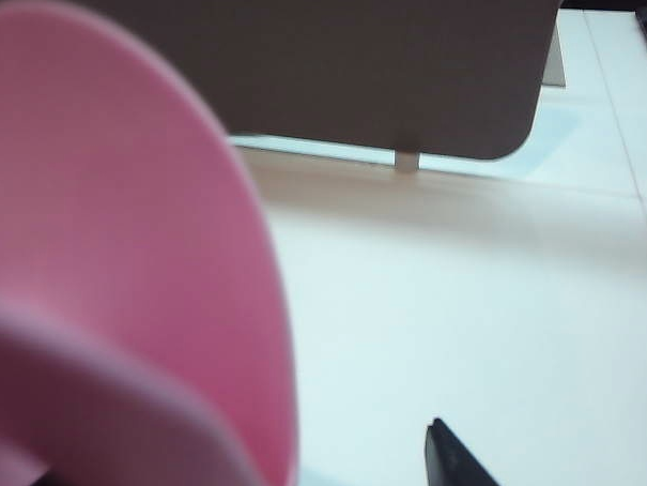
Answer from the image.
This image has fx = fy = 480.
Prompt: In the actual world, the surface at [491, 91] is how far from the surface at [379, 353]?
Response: 0.240 meters

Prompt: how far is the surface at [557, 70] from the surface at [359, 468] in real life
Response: 0.646 meters

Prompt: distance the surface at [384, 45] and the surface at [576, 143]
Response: 0.242 meters

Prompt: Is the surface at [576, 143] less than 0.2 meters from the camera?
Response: No

